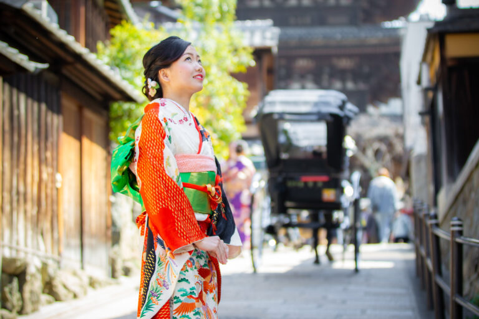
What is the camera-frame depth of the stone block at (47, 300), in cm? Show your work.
Opposite edges: (39, 299), (55, 299)
Physical size parallel to the image plane ≈ 17.5 cm
Size in the image = 55 − 39 = 16 px
Focal length ≈ 630 px
Depth = focal length × physical size ÷ size in the image = 630 × 17.5 ÷ 16 = 689.1 cm
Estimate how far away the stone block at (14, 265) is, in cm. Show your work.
Opposite edges: (2, 265), (26, 265)
Physical size parallel to the image plane ≈ 25.4 cm
Size in the image = 26 − 2 = 24 px
Depth = focal length × physical size ÷ size in the image = 630 × 25.4 ÷ 24 = 666.8 cm
